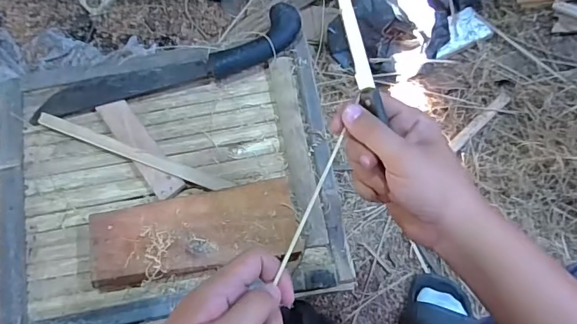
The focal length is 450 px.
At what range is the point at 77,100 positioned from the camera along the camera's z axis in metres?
0.57

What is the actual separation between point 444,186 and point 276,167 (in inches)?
10.33

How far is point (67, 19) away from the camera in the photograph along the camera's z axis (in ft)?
3.42

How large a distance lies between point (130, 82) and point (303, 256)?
0.31 meters

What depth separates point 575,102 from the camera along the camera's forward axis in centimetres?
90.6

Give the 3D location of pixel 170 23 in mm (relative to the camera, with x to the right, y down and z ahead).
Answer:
(-283, -331, 1064)

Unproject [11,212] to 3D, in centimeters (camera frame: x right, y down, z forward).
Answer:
(-32.4, 5.9, 52.1)

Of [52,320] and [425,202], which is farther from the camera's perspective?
[52,320]

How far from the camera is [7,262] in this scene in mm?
502

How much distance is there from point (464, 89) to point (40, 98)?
82.3 cm

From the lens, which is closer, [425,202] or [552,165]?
[425,202]

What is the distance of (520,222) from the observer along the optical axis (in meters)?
0.88

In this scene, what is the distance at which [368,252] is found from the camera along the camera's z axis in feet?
2.86

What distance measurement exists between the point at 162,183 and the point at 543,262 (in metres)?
0.40

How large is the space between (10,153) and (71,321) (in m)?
0.22

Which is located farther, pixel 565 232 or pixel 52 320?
pixel 565 232

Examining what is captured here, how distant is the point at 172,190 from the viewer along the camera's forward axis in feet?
1.75

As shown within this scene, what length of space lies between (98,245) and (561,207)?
2.827 feet

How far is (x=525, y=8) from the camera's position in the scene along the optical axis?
1047 mm

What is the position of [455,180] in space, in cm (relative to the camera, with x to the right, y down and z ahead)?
(12.7, 1.4, 33.7)

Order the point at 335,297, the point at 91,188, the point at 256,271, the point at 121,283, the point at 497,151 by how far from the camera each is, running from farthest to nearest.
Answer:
the point at 497,151 > the point at 335,297 > the point at 91,188 > the point at 121,283 > the point at 256,271

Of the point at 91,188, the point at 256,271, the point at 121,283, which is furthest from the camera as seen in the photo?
the point at 91,188

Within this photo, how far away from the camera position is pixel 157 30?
104.9 centimetres
